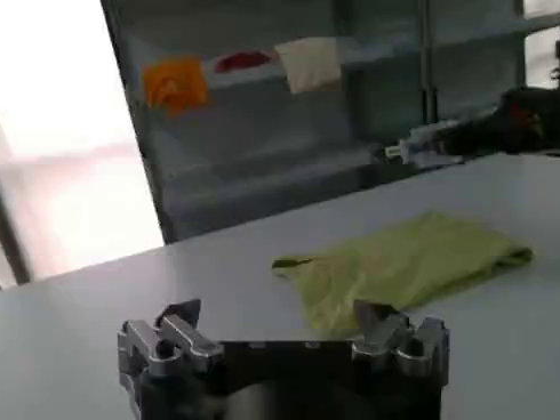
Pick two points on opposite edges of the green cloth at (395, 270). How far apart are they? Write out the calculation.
Actual size ≈ 26.7 cm
Edge pixels: (303, 299), (506, 236)
Apparent size = √((506 − 303)² + (299 − 236)²) = 213 px
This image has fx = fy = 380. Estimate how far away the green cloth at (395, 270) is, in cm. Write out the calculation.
Depth = focal length × actual size / apparent size = 380 × 26.7 / 213 = 47.6 cm
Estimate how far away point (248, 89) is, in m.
1.55
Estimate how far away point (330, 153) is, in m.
1.48
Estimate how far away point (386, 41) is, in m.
1.35
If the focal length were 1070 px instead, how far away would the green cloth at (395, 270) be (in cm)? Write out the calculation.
Depth = focal length × actual size / apparent size = 1070 × 26.7 / 213 = 134.1 cm
